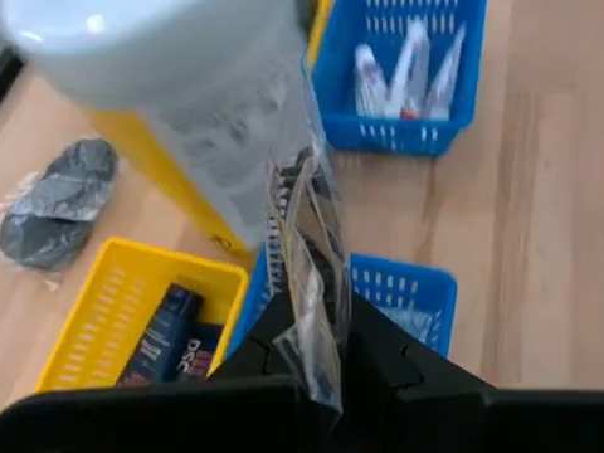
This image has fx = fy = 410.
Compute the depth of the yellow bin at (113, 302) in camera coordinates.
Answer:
285 millimetres
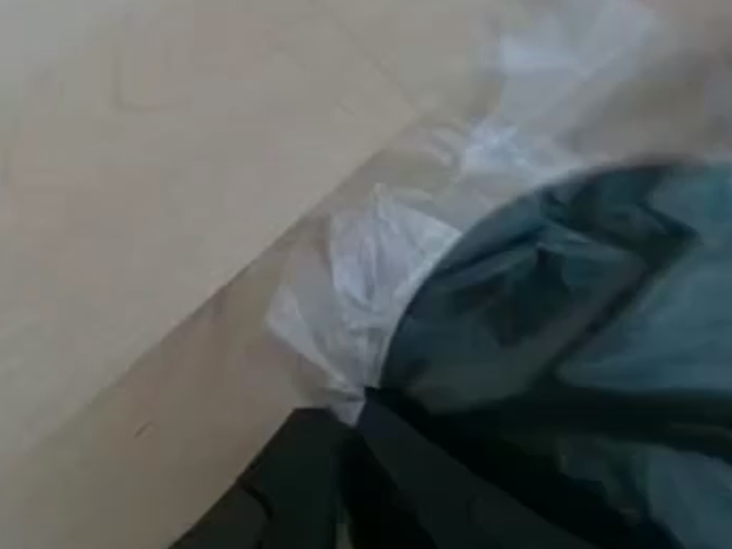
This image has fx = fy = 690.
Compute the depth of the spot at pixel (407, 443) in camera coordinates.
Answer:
87 millimetres
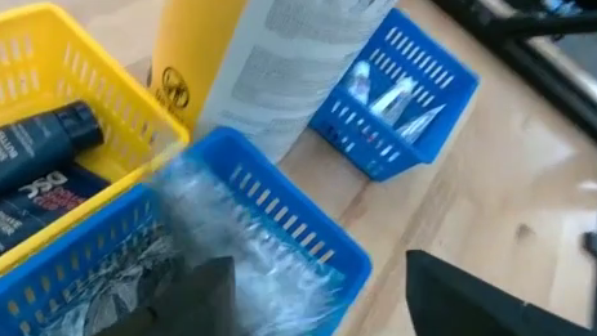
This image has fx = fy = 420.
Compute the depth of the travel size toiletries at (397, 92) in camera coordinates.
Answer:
386 millimetres
